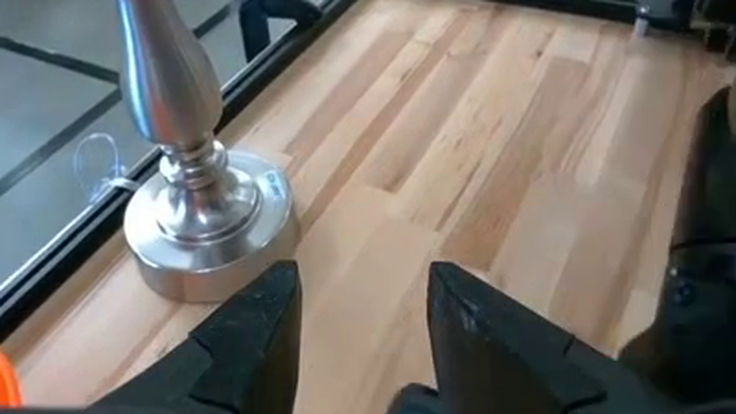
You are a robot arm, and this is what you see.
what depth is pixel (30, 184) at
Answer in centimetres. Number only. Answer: 187.4
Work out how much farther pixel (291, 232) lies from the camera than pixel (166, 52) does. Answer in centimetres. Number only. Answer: 10.7
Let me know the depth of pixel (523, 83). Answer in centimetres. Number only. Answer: 58.2
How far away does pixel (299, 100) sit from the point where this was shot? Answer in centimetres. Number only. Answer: 58.4
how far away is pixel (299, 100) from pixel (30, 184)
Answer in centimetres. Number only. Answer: 166.3
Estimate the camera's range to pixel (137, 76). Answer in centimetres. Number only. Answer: 33.5
